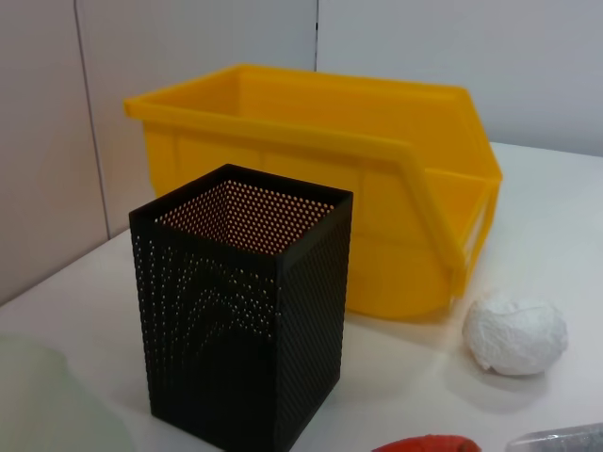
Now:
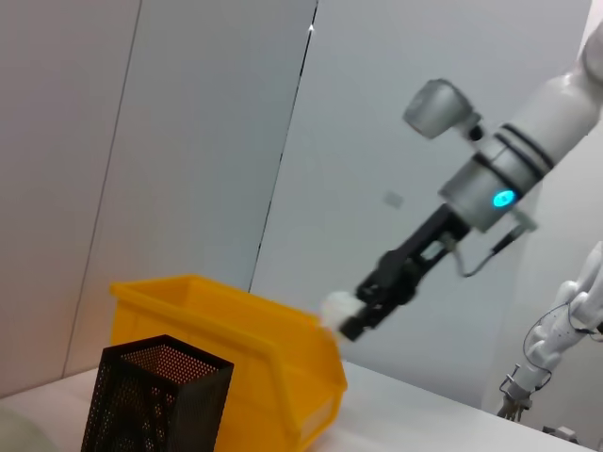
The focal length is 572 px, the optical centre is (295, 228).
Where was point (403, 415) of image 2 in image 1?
[561, 194]
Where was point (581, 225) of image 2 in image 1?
out of view
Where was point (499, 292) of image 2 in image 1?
out of view
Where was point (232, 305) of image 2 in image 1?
[308, 96]
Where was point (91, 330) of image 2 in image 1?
[126, 171]
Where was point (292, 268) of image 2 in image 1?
[366, 32]
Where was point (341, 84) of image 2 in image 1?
out of view
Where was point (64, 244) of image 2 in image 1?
[34, 51]
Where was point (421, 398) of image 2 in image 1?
[573, 166]
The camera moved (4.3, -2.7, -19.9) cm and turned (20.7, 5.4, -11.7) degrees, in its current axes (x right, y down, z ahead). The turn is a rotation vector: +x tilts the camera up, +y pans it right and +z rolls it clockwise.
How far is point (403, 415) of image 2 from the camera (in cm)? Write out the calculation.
Same point in image 1: (561, 194)
Lens distortion: small
With the camera's turn undone = (561, 194) rotated by (-20.7, -5.4, 11.7) degrees = (492, 454)
Parallax in x = 492 - 403 = 89 px
Pixels from centre = 492 - 295 = 197 px
Depth = (focal length * move right - pixels from centre * move ahead) / parallax = (572 * 4.3 - 197 * (-19.9)) / 89 = (2459.6 - (-3920.3)) / 89 = 6379.9 / 89 = 71.7 cm
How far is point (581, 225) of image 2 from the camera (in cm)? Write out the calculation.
Same point in image 1: out of view, so can't triangulate
Depth by eye ≈ 239.6 cm
